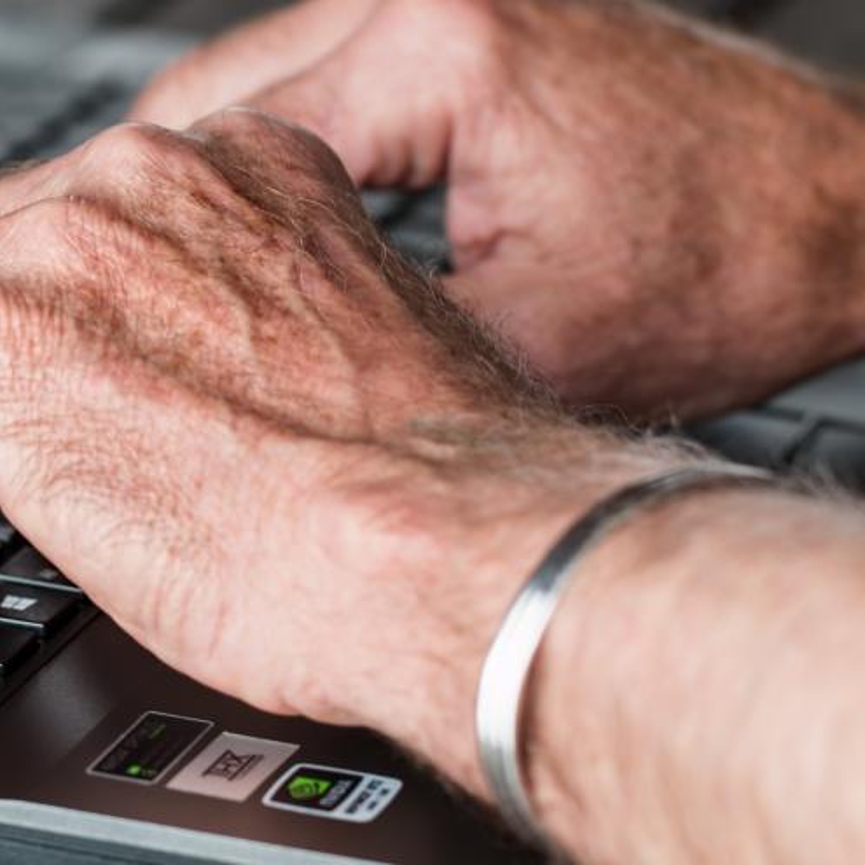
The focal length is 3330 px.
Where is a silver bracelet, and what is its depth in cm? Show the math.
Pixel: (535, 622)
Edge pixels: (483, 773), (682, 469)
Apparent size = sqrt((682 - 483)^2 + (773 - 469)^2) = 363 px
True size ≈ 5.1 cm
Distance = focal length * true size / apparent size = 3330 * 5.1 / 363 = 46.8 cm
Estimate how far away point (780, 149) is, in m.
0.643
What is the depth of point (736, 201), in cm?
63.2
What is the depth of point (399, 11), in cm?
63.0
